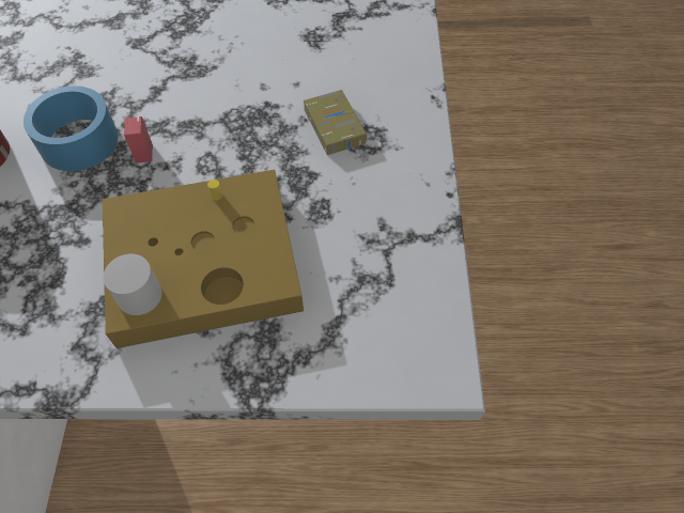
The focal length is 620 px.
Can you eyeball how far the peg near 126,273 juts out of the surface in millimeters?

approx. 44 millimetres

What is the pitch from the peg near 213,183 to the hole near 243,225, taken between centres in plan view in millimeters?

approx. 52 millimetres

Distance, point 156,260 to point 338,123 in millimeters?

approx. 281 millimetres

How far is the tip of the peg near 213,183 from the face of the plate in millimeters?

approx. 21 millimetres

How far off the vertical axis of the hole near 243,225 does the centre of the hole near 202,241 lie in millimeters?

approx. 46 millimetres

